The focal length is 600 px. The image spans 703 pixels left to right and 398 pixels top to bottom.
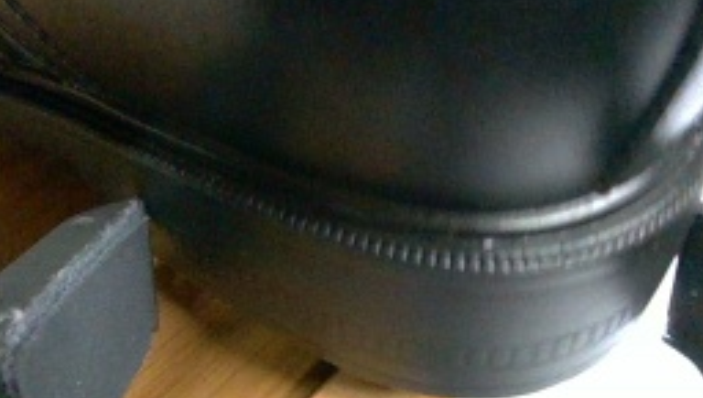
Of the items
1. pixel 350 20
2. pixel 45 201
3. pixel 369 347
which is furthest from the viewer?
pixel 45 201

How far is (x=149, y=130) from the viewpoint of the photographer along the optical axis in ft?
0.279

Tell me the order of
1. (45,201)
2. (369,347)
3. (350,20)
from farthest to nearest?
1. (45,201)
2. (369,347)
3. (350,20)

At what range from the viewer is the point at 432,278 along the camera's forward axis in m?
0.073

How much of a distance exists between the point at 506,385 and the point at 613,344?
0.018 metres

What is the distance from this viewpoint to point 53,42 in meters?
0.082

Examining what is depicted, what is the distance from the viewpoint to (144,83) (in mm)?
79

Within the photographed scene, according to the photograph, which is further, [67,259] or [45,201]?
[45,201]

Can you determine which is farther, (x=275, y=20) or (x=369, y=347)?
(x=369, y=347)

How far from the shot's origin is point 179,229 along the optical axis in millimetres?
90

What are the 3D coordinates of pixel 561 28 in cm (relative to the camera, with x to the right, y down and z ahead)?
(2.4, -1.9, 6.6)

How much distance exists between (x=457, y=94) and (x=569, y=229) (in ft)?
0.078

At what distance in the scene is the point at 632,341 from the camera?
0.418 ft

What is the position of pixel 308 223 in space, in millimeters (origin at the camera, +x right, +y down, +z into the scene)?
(-5, 3, 76)

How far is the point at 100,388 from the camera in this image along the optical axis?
0.263 ft

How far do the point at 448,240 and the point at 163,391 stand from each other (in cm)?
7.2

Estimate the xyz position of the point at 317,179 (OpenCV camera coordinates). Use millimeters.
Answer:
(-4, -2, 77)

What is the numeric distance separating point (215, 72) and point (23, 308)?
1.34 inches

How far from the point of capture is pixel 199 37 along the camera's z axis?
6.9 centimetres

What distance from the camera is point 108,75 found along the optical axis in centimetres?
8.2

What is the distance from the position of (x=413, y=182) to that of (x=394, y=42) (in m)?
0.018
